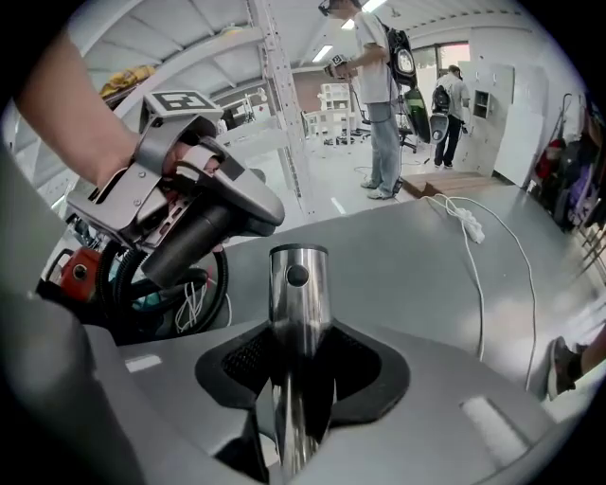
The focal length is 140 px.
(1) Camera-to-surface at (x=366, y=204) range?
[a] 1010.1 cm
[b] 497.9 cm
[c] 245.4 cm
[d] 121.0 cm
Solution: d
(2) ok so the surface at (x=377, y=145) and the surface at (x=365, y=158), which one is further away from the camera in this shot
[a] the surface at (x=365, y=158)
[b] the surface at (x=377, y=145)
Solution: a
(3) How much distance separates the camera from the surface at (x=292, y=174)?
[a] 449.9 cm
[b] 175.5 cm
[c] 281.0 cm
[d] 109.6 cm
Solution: d
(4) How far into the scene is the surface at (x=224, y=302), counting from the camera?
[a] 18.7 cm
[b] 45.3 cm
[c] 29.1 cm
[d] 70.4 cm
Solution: b
